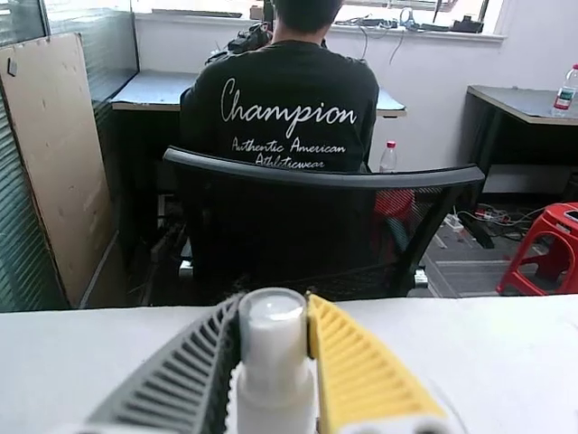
If I'm looking through this camera, how far away is point (247, 216)? Report lengths in centimeters.
Answer:
68 cm from the camera.
Is point (248, 194) more remote from the camera than point (559, 87)?
Answer:
no
Is the distance from the camera to point (209, 225) smaller than the distance from the camera to point (49, 151)?
Answer:
yes
Is point (324, 175) more in the foreground than point (248, 66)?
Answer:
yes
